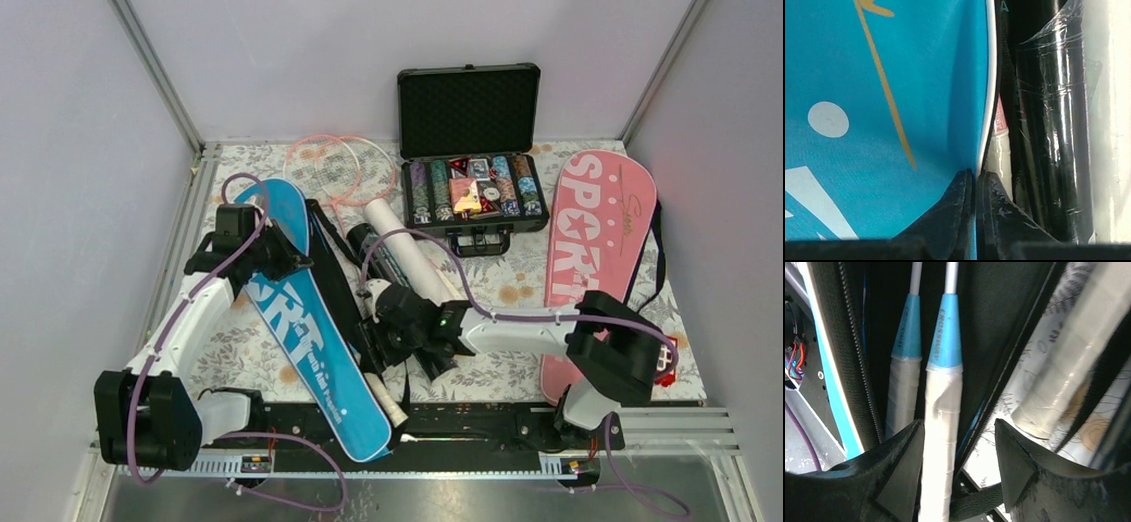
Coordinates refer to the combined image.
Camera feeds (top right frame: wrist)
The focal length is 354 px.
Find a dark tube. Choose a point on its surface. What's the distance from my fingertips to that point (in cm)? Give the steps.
Where the fingertips would meet: pixel (979, 179), depth ~ 14.9 cm
Dark tube: pixel (1045, 98), depth ~ 28.0 cm
Ahead = object depth - fingertip depth = 28.0 - 14.9 = 13.1 cm
Right of the fingertips ~ 5.1 cm
Down from the fingertips ~ -4.7 cm
Distance = sqrt(ahead**2 + right**2 + down**2) = sqrt(13.1**2 + 5.1**2 + (-4.7)**2) = 14.8 cm
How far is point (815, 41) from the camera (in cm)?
17.2
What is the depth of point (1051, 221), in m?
0.338
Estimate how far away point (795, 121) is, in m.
0.185
